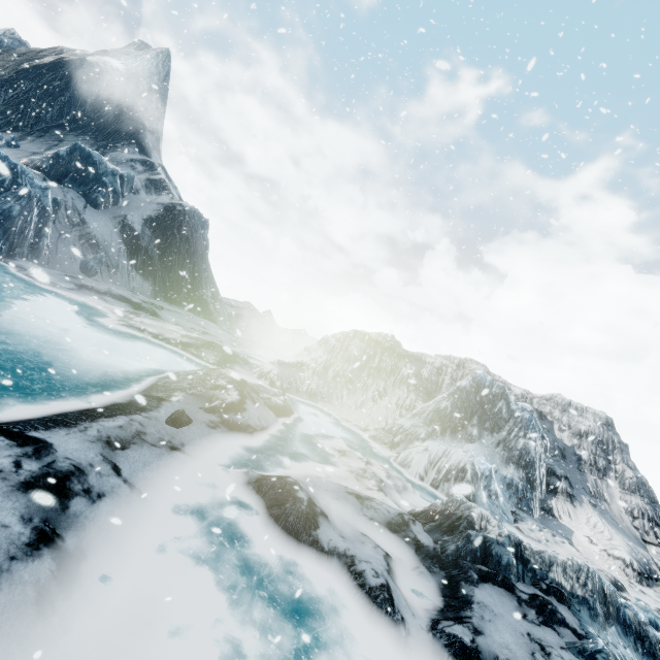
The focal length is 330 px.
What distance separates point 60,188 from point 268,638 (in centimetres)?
3476

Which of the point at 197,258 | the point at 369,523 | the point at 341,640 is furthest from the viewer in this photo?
the point at 197,258

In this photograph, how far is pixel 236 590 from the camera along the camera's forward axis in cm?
417

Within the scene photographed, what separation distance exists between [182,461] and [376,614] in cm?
398

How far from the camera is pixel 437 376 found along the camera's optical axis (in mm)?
21109

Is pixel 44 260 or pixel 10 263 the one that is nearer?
pixel 10 263

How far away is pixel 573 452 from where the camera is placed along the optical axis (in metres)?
16.8

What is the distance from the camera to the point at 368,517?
272 inches

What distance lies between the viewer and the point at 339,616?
14.5 ft

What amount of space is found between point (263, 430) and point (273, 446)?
554mm

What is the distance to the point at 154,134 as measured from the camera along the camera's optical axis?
145 feet

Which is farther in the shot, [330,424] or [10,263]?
[10,263]

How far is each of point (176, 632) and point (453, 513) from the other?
5906 millimetres

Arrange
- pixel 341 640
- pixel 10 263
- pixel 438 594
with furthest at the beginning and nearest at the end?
pixel 10 263
pixel 438 594
pixel 341 640

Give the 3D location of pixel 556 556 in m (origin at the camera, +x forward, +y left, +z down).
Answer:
(6.31, -4.33, 4.33)

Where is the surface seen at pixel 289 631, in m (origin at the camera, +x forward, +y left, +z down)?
(3.94, 0.49, 3.60)

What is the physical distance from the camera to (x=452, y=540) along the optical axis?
6.48 m

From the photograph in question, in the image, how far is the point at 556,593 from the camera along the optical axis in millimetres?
5730

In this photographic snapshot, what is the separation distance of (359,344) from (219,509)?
1566 centimetres

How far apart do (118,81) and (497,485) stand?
61.2 m

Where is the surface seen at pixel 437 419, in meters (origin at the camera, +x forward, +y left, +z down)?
(15.77, -5.15, 4.26)

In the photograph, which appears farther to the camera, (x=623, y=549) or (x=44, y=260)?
(x=44, y=260)

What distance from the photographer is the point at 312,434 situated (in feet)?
39.3
